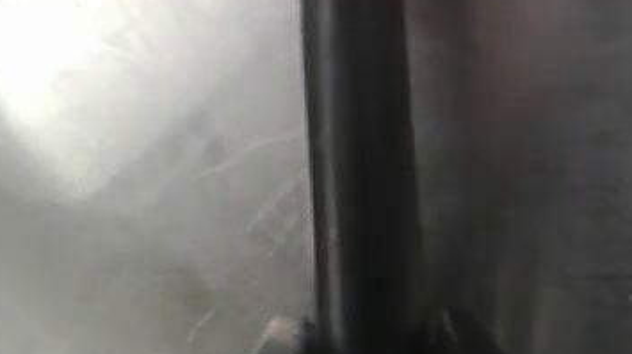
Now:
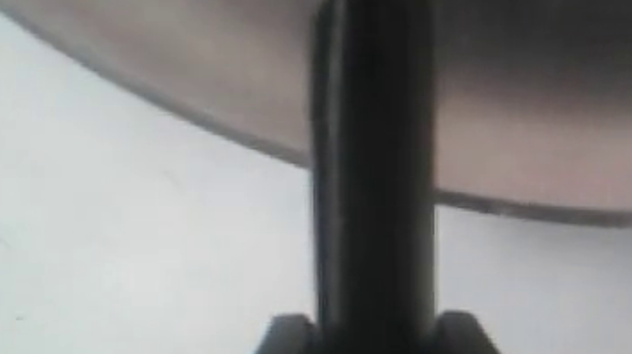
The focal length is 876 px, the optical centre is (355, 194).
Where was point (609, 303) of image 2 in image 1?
out of view
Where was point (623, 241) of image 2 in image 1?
out of view
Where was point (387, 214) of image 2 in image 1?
moved
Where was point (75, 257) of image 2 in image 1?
out of view
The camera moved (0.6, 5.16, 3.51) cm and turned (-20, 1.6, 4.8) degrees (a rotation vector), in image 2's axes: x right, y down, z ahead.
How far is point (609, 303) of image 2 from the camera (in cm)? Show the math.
Match in image 1: out of view, so can't triangulate
Depth: about 15.0 cm
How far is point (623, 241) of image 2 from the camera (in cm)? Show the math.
Match in image 1: out of view, so can't triangulate
Depth: about 14.3 cm
